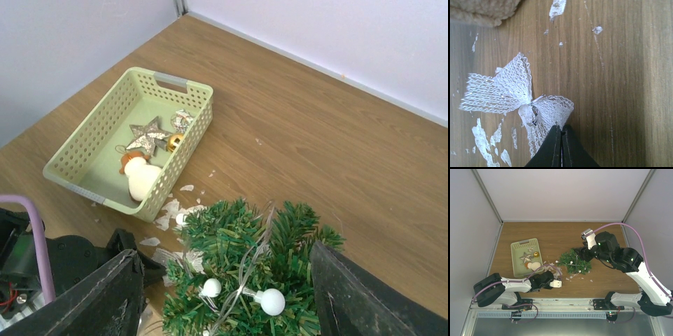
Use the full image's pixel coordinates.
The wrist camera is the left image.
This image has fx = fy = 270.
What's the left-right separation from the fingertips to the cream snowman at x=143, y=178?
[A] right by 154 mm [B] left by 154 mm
B
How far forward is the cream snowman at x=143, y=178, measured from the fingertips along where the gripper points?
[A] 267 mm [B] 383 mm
B
